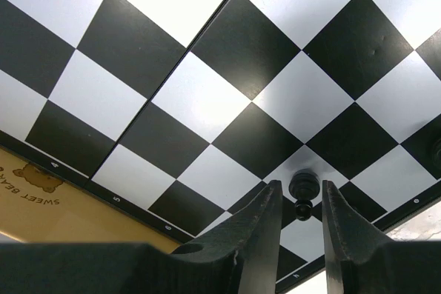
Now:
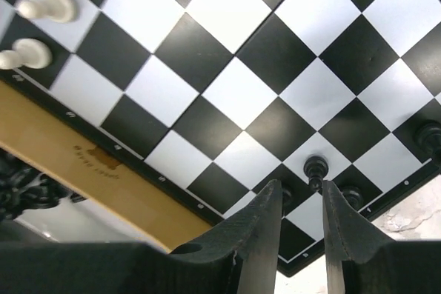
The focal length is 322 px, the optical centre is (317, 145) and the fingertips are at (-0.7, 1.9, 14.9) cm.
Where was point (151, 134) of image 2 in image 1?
[94, 149]
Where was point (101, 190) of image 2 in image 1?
[32, 222]
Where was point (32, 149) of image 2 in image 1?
out of view
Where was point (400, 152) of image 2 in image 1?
[410, 167]
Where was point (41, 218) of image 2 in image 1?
out of view
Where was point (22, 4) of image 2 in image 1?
out of view
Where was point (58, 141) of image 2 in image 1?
out of view
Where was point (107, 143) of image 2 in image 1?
[40, 159]
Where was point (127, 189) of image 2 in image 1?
[73, 213]
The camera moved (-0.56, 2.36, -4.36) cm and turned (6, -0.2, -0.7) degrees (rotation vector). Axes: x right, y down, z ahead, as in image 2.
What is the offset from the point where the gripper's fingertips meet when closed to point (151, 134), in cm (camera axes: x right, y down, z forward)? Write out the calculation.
Match in image 1: (94, 149)
Lens distortion: small
Without the rotation = (94, 149) rotated by (-6, 0.2, 0.7) degrees = (94, 180)
Shift in x = 94 - 151 = -57 px
Pixels from centre = 94 - 317 = -223 px
Depth = (focal length * move right - pixels from centre * move ahead) / shift = (322 * (-0.56) - (-223) * (-4.36)) / (-57) = (-180.32 - 972.28) / (-57) = -1152.6 / (-57) = 20.2 cm
Right of the camera = (x - centre x) * depth / focal length = (151 - 317) * 20.2 / 322 = -10.4 cm
Down from the camera = (y - centre y) * depth / focal length = (134 - 145) * 20.2 / 322 = -0.7 cm
Offset = (right, down, depth) - fingertips = (-10.4, -0.7, 20.2) - (-0.7, 1.9, 14.9) = (-9.7, -2.6, 5.3) cm
Between the fingers? no
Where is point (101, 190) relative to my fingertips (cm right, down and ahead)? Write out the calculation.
Match in image 1: (32, 222)
Lens distortion: small
Without the rotation = (32, 222) rotated by (-6, 0.2, 0.7) degrees = (24, 255)
Shift in x = 24 - 101 = -77 px
Pixels from centre = 24 - 317 = -293 px
Depth = (focal length * move right - pixels from centre * move ahead) / shift = (322 * (-0.56) - (-293) * (-4.36)) / (-77) = (-180.32 - 1277.48) / (-77) = -1457.8 / (-77) = 18.9 cm
Right of the camera ~ -12.8 cm
Down from the camera ~ 2.7 cm
Offset = (right, down, depth) - fingertips = (-12.8, 2.7, 18.9) - (-0.7, 1.9, 14.9) = (-12.1, 0.8, 4.0) cm
Between the fingers? no
